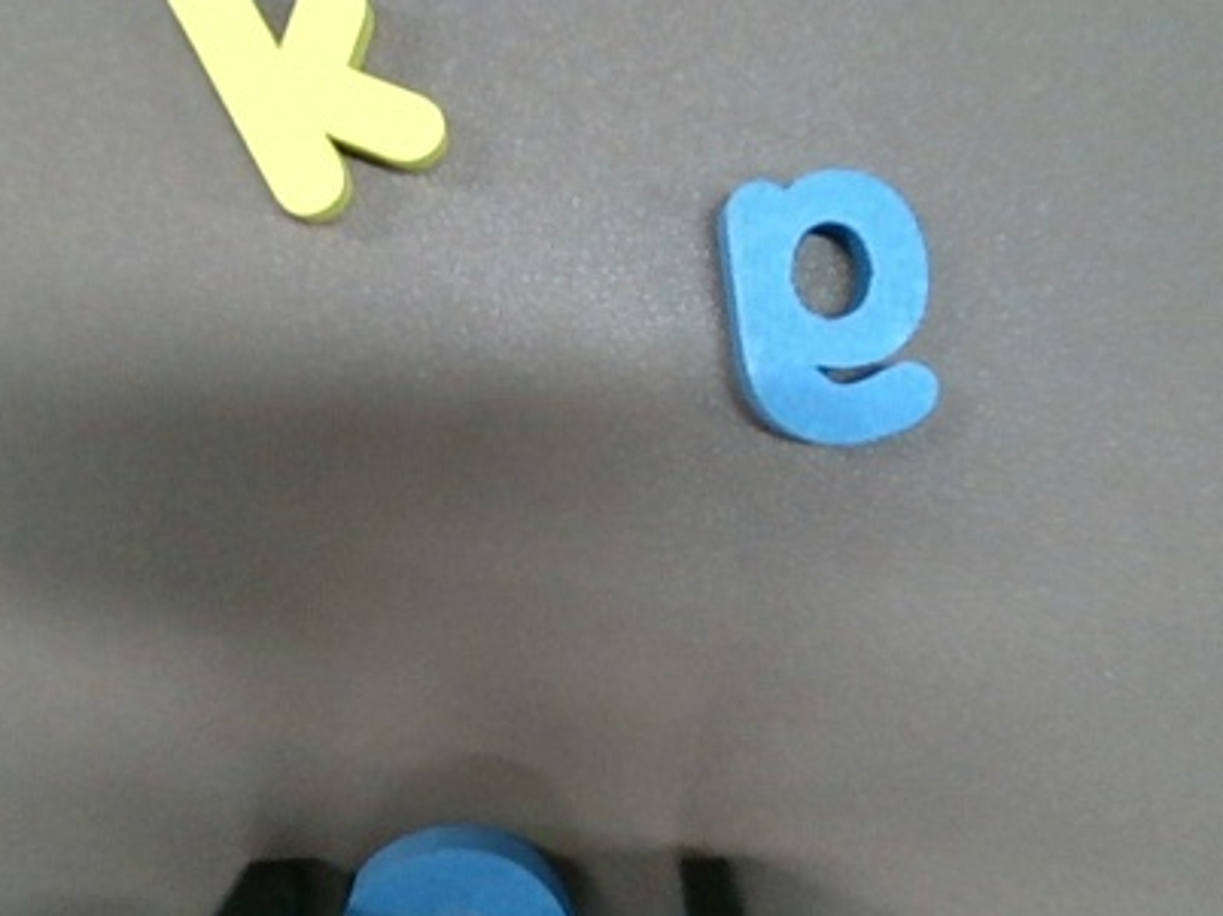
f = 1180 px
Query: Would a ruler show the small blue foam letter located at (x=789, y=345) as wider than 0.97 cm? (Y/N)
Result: Y
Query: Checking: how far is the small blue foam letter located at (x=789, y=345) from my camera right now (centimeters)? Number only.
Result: 14
